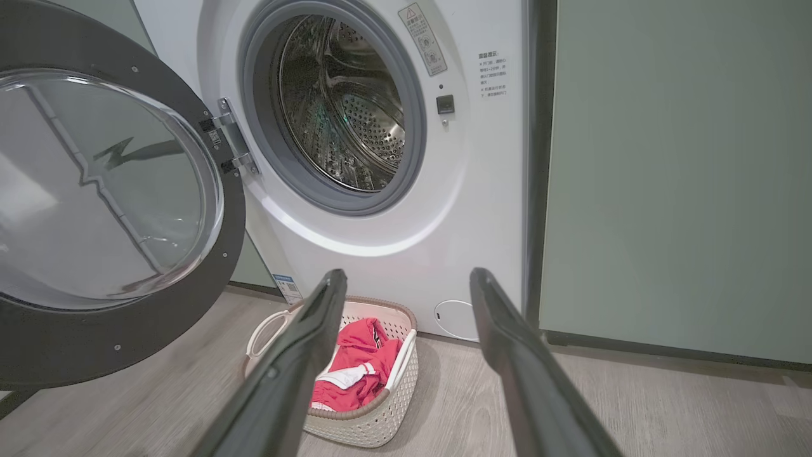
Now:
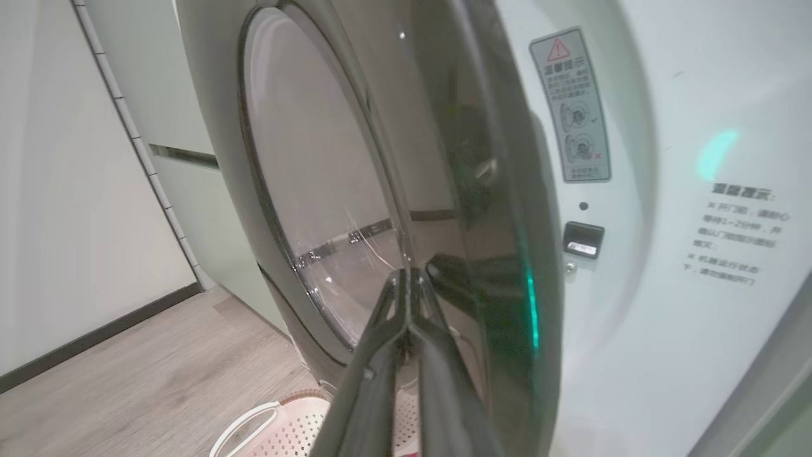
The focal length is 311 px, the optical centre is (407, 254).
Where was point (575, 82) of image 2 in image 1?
[421, 26]
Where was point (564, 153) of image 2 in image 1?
[425, 61]
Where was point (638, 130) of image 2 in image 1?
[448, 40]
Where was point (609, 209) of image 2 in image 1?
[451, 84]
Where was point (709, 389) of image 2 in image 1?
[516, 158]
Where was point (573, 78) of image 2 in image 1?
[419, 24]
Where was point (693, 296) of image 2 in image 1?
[492, 111]
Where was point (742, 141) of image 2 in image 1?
[483, 34]
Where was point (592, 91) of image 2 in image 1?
[428, 29]
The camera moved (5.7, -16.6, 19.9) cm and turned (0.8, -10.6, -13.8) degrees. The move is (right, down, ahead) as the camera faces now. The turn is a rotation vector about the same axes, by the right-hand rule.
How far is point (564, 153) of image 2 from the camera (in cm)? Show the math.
In image 1: (425, 61)
Lens distortion: small
With the camera's turn undone = (425, 61) rotated by (-0.8, 10.6, 13.8) degrees = (530, 76)
Parallax in y = 76 - 153 = -77 px
Pixels from centre = 76 - 254 = -178 px
Depth = (focal length * move down - pixels from centre * move ahead) / parallax = (311 * (-16.6) - (-178) * 19.9) / (-77) = (-5162.6 - (-3542.2)) / (-77) = -1620.4 / (-77) = 21.0 cm
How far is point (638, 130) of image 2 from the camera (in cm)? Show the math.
In image 1: (448, 40)
Lens distortion: small
With the camera's turn undone = (448, 40) rotated by (-0.8, 10.6, 13.8) degrees = (561, 58)
Parallax in x = 561 - 638 = -77 px
Pixels from centre = 561 - 407 = 154 px
Depth = (focal length * move right - pixels from centre * move ahead) / parallax = (311 * 5.7 - 154 * 19.9) / (-77) = (1772.7 - 3064.6) / (-77) = -1291.9 / (-77) = 16.8 cm
